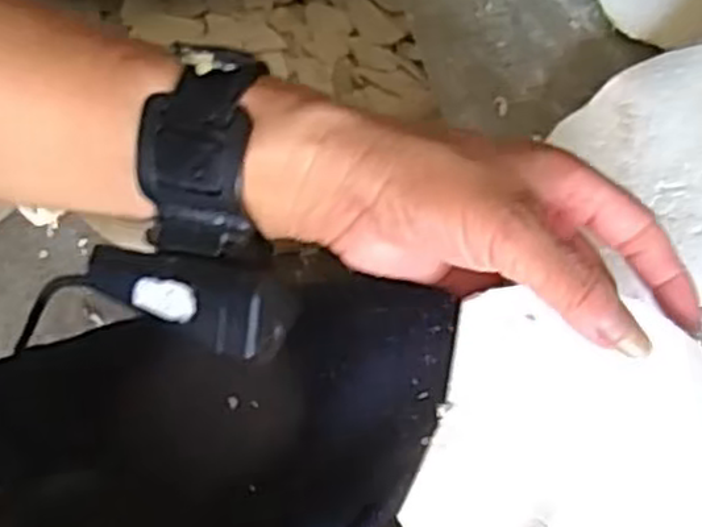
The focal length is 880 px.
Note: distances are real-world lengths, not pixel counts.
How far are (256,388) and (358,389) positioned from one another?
0.172ft

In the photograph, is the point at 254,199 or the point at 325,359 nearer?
the point at 254,199

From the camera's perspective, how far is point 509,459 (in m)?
0.299

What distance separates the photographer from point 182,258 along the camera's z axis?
1.037 feet

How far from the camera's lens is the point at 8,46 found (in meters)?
0.298

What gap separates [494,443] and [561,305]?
2.15 inches

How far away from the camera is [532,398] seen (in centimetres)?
30.5

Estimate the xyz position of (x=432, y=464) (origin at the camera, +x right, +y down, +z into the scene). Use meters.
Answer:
(0.028, 0.068, 0.296)

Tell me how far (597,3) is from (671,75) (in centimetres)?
7.4

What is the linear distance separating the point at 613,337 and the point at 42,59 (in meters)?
0.204

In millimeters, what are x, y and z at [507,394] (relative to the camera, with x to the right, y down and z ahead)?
(56, 46, 305)

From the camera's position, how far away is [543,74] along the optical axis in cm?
47.3

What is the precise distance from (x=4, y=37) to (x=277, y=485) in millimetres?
234

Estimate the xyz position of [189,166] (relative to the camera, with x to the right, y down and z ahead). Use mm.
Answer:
(-50, -30, 293)

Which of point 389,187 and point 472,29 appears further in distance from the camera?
point 472,29

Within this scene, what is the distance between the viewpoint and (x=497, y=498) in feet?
0.968

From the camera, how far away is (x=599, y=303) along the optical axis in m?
0.285

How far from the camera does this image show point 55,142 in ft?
1.023

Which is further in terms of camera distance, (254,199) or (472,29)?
(472,29)

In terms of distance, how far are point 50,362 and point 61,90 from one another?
19.8cm

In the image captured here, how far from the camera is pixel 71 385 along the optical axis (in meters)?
0.445
